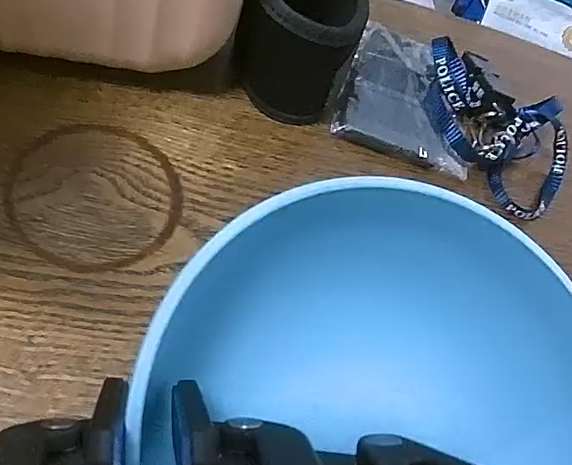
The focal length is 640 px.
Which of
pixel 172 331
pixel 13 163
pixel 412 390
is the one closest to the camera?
pixel 172 331

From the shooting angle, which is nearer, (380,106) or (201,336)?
(201,336)

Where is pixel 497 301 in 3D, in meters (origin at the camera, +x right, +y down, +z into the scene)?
(0.067, 0.021, 0.191)

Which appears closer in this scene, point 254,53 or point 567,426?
point 567,426

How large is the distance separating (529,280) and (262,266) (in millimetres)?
82

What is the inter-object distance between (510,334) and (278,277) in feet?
0.252

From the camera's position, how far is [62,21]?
0.849 ft

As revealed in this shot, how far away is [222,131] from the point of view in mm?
303

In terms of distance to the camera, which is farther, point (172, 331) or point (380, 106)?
point (380, 106)

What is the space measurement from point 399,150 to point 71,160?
6.39 inches

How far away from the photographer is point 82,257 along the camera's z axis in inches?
9.73

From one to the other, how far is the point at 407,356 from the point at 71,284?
0.131 meters

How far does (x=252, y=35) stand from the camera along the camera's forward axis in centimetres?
28.9

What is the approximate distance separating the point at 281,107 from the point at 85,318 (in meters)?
0.141

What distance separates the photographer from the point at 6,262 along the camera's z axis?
23.6cm

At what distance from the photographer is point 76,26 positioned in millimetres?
261

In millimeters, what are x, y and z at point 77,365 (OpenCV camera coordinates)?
(-76, 50, 223)

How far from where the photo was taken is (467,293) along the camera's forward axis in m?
0.194

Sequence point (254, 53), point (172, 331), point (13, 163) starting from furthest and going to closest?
1. point (254, 53)
2. point (13, 163)
3. point (172, 331)

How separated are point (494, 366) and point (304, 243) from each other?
7.5 centimetres

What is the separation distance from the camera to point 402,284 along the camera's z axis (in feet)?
0.641

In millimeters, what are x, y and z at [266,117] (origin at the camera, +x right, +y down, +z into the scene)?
(-9, -57, 317)

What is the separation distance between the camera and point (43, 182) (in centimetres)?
26.0
